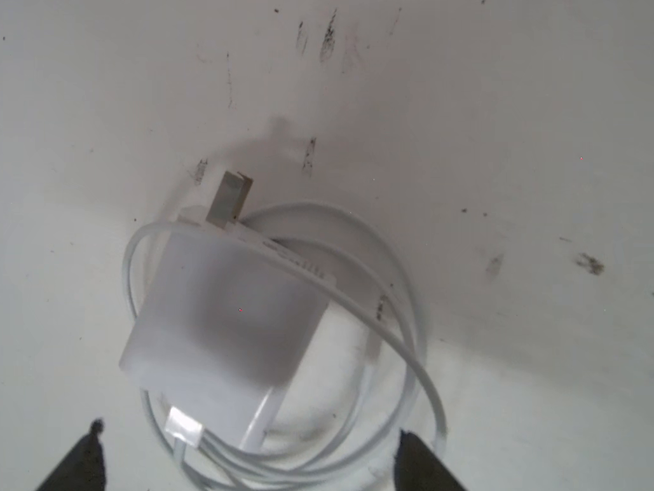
Query: Which of the plug at [217, 325] and the spot at pixel [112, 183] is at the greater distance from the camera? Answer in a sentence.
Result: The spot at pixel [112, 183] is more distant.
Query: How far is the spot at pixel [112, 382] from the spot at pixel [538, 322]? [centimeters] Tell me briefly.
Result: ~14.8 cm
Query: Give me the range from the camera to the spot at pixel [406, 466]. [centimeters] Tell me briefly.
Result: Around 9.5 cm.
Query: the spot at pixel [538, 322] further than 8 cm from cam
Result: yes
Query: how far away is the spot at pixel [469, 196] from the camera in this shot
[centimeters] Tell me briefly.
Result: Somewhere near 13.9 cm.
Query: How far is the spot at pixel [621, 82] located from the plug at [217, 325]? [centimeters] Answer in a sentence.
Result: I'd say 12.8 cm.
Query: How far is the spot at pixel [406, 466] to the spot at pixel [142, 398]? [centimeters] Answer in a sentence.
Result: I'd say 10.6 cm.
